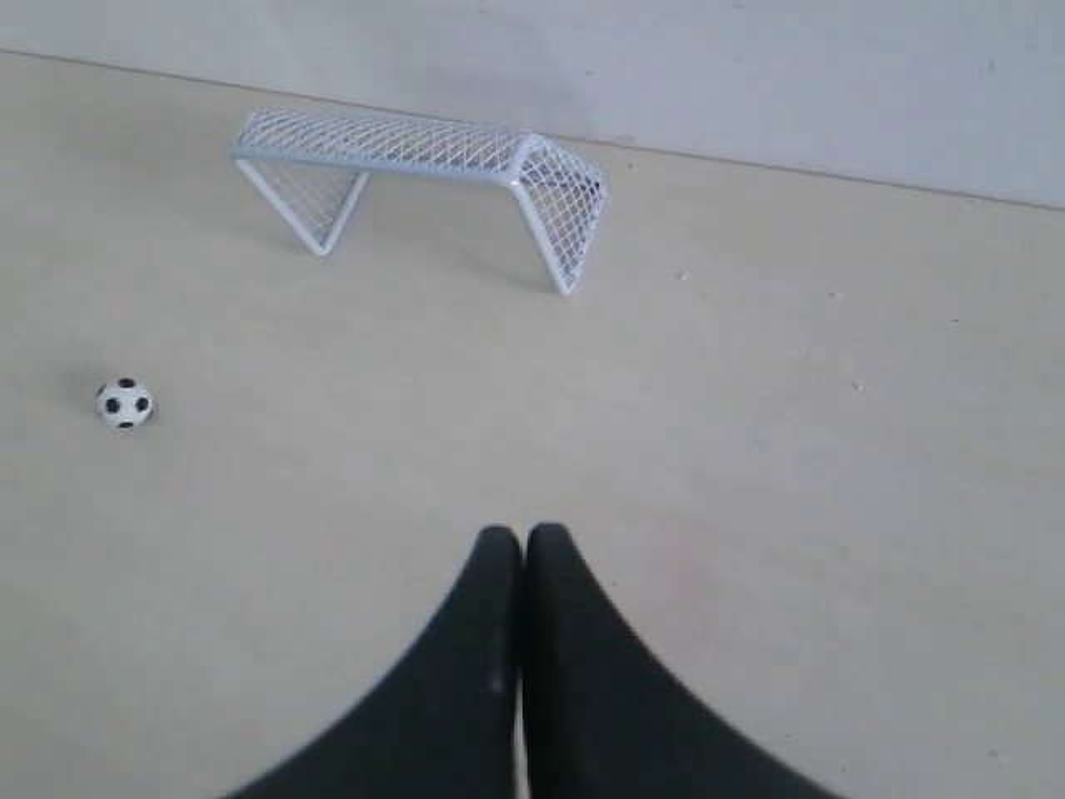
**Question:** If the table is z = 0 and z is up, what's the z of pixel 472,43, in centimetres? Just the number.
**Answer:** 8.8

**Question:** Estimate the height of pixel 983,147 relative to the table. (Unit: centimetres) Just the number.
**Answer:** 4.6

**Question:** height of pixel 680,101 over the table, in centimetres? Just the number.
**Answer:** 5.5

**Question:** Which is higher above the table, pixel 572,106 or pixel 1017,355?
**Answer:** pixel 572,106

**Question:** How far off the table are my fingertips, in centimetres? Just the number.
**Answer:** 32.9

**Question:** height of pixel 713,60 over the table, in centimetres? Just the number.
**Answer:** 9.5

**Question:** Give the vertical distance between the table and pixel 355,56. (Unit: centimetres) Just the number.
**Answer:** 6.3

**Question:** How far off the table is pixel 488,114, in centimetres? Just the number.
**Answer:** 1.6

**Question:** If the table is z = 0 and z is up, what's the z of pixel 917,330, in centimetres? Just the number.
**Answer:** 0.0

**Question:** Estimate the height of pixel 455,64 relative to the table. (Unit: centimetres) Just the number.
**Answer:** 6.7

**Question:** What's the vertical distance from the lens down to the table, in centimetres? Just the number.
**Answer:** 44.5

